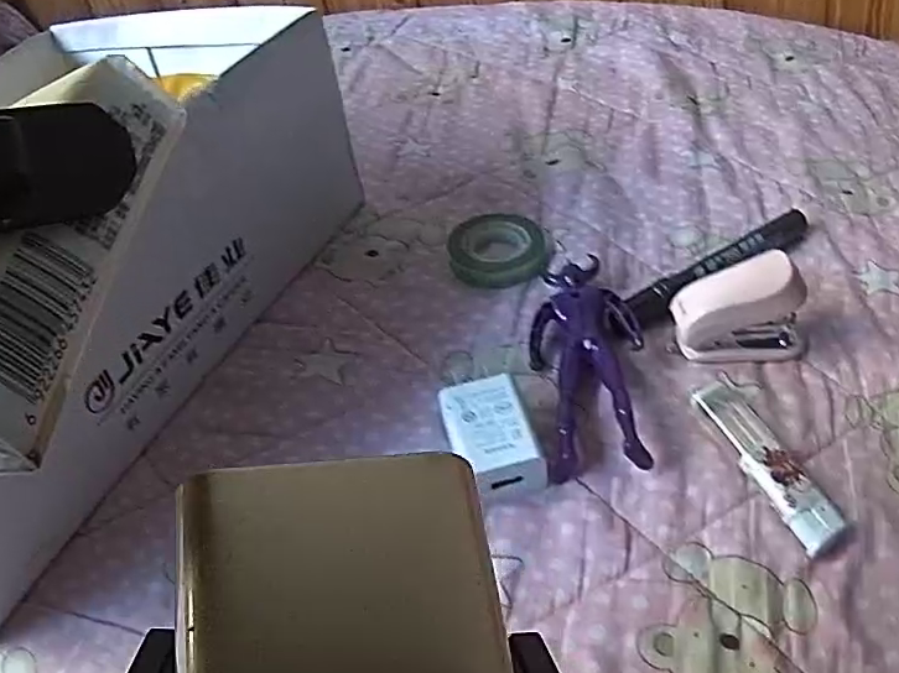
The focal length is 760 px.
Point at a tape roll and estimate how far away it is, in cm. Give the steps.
Pixel: (490, 251)
Opposite edges: (447, 250), (549, 250)
Size in the image = 549 - 447 = 102 px
Physical size ≈ 4.9 cm
Depth = focal length · physical size / size in the image = 760 · 4.9 / 102 = 36.5 cm
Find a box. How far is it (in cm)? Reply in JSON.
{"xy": [256, 184], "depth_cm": 32.9}
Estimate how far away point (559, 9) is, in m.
0.53
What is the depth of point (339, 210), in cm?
39.5
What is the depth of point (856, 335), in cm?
28.2
